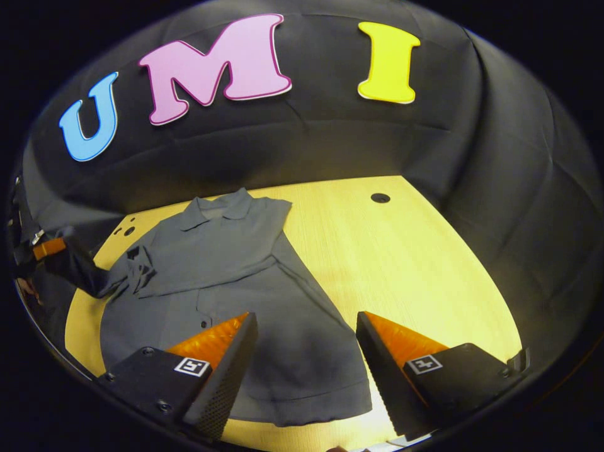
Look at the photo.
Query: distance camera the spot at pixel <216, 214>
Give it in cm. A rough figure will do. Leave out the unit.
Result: 53
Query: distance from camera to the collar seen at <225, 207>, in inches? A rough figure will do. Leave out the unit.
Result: 22
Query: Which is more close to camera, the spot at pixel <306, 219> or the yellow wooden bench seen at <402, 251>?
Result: yellow wooden bench seen at <402, 251>
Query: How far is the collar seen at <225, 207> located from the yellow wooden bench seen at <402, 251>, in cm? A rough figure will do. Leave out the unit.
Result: 47
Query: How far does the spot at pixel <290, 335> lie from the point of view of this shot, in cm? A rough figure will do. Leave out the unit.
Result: 25
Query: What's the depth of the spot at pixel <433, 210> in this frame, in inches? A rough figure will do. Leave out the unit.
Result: 18
